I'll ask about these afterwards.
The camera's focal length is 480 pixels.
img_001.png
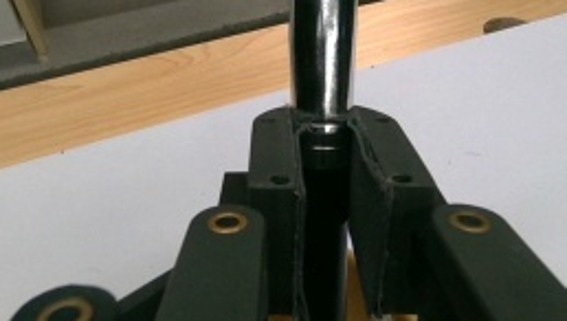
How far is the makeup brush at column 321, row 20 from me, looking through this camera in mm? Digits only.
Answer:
81
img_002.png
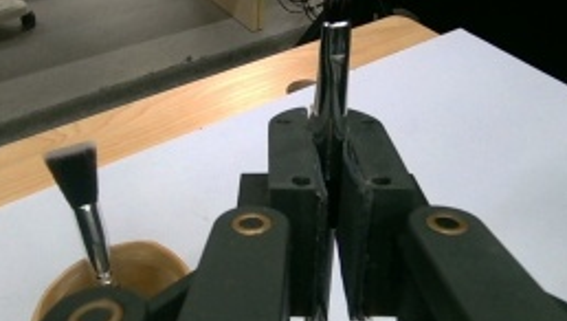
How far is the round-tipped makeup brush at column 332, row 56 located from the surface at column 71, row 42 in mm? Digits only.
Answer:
1784
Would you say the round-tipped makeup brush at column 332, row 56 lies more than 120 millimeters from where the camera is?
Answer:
No
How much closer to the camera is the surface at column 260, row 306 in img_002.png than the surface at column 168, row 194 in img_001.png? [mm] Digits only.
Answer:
194
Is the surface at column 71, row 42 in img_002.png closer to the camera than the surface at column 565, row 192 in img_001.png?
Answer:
No
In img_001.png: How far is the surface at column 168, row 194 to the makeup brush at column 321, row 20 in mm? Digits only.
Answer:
187
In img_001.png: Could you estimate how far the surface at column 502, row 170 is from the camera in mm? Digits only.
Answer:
264
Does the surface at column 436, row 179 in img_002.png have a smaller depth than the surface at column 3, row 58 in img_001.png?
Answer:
Yes
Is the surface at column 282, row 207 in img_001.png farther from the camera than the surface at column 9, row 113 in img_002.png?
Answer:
No
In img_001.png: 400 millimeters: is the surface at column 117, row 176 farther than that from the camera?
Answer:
No
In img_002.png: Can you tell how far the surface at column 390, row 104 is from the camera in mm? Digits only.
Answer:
501
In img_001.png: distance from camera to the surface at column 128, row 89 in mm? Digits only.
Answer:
333
